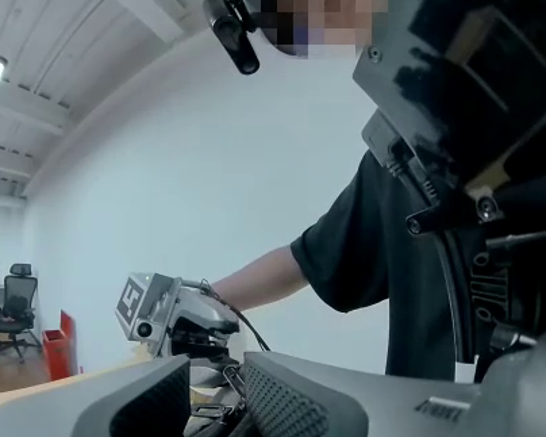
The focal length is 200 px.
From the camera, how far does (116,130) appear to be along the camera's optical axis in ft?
4.276

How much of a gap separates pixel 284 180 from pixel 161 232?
2.221 ft

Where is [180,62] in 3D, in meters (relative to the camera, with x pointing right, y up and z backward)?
(-0.600, 1.184, -1.245)

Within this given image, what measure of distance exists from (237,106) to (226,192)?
484mm

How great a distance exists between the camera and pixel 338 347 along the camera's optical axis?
0.663 meters

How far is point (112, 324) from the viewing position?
3.008 feet

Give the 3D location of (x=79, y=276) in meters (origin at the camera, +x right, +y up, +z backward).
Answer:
(-1.522, -0.429, -1.101)

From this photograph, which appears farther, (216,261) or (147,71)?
(147,71)

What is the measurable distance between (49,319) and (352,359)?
2758mm

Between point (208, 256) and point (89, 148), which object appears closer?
point (208, 256)

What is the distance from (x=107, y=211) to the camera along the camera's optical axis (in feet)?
3.724

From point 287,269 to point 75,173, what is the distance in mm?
2284

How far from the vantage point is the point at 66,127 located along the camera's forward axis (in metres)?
1.477

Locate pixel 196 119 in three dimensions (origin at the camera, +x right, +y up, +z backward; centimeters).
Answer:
(-40.5, 57.7, -106.8)

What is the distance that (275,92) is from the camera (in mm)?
976

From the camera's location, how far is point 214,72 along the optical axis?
1120mm

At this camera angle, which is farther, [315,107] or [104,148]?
[104,148]

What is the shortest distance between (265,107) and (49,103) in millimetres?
2392

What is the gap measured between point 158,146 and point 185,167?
0.302 meters

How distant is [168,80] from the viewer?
1.236 meters

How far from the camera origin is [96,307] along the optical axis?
98.1cm
